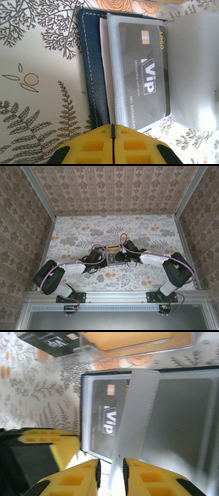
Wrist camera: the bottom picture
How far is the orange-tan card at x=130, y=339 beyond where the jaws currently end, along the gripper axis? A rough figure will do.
6 cm forward.
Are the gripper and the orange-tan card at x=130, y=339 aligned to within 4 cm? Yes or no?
No.
